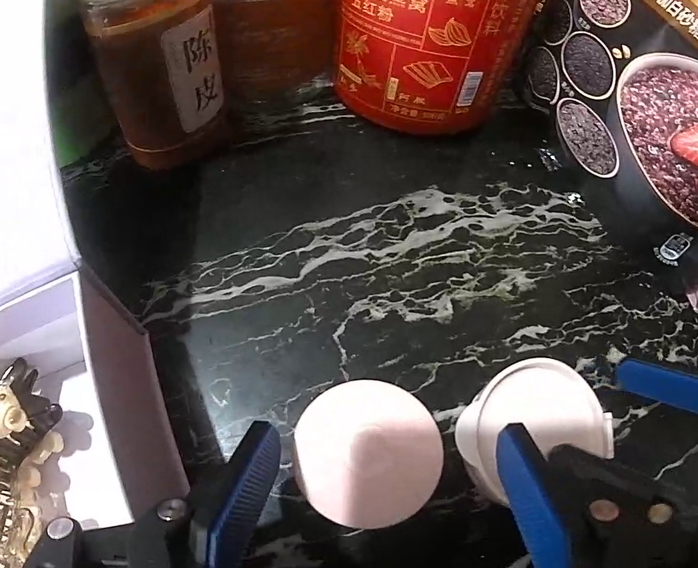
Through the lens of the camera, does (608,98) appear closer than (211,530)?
No

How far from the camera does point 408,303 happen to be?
0.174m

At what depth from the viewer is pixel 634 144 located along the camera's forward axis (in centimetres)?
15.8

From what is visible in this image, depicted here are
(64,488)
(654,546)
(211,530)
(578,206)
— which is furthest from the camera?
(578,206)

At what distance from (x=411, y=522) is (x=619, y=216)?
18.9 cm

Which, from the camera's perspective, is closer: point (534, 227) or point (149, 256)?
point (149, 256)

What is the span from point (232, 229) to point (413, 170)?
0.097 meters

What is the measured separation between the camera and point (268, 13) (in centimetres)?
16.8

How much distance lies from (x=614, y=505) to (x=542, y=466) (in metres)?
0.023

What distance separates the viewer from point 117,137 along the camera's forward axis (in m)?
0.212

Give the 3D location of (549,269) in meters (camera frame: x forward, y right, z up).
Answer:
(0.188, 0.099, 0.009)

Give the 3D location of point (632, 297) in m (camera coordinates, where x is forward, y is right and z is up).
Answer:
(0.184, 0.153, -0.005)

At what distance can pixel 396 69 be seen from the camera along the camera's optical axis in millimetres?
181

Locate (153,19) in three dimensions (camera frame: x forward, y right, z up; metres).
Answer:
(0.127, -0.081, 0.107)

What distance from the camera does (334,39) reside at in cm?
19.9

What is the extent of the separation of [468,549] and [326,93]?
25.1cm

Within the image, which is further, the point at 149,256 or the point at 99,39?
the point at 149,256

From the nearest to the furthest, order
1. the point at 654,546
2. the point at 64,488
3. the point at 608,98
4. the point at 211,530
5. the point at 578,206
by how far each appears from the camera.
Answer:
the point at 654,546 → the point at 211,530 → the point at 64,488 → the point at 608,98 → the point at 578,206

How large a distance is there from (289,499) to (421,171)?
0.168 meters

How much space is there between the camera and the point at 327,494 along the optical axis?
11.8cm

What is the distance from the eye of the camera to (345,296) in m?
0.174

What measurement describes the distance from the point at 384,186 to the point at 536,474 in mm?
157

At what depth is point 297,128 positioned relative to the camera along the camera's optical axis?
21.9 centimetres
